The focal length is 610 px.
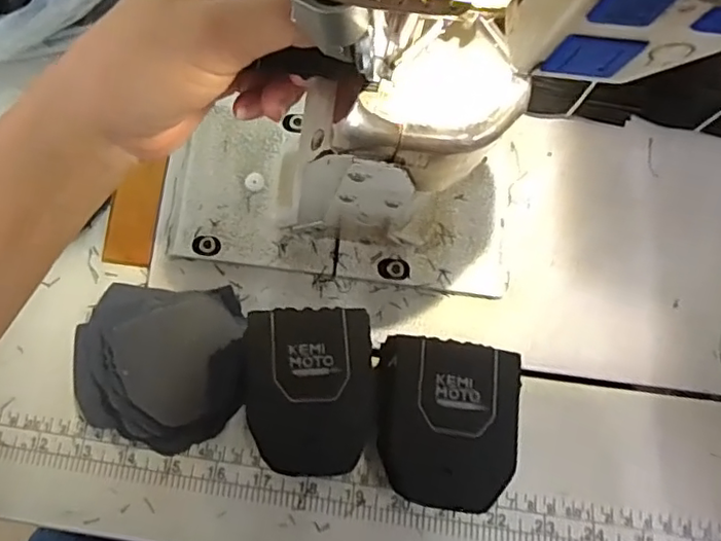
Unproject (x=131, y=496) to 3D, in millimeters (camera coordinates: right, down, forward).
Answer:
(-126, 122, 330)

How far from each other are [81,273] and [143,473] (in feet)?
0.406

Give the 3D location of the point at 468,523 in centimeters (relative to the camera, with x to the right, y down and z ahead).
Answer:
(5.4, 13.2, 35.2)

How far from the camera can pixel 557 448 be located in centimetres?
36.9

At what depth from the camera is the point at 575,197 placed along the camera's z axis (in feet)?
1.297

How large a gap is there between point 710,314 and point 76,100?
14.41 inches

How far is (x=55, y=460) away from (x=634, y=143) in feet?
1.280

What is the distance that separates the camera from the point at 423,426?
0.302 m

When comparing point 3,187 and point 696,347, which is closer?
point 3,187

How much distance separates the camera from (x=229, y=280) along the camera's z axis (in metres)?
0.364

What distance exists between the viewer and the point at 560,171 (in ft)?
1.299

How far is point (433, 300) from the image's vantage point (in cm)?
37.5

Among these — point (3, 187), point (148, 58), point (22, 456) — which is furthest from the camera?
point (22, 456)

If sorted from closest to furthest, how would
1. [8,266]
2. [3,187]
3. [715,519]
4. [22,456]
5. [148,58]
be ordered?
[148,58], [3,187], [8,266], [22,456], [715,519]

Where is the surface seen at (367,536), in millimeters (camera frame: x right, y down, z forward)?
(1, 139, 343)

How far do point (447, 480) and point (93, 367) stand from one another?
198mm

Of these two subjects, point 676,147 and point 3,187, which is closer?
point 3,187

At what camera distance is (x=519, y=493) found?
1.180 ft

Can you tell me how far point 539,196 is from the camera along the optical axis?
1.284 ft

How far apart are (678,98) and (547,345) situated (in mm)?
159

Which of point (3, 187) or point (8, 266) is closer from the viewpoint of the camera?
point (3, 187)

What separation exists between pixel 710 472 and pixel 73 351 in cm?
36.1

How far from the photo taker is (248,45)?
18.8 cm
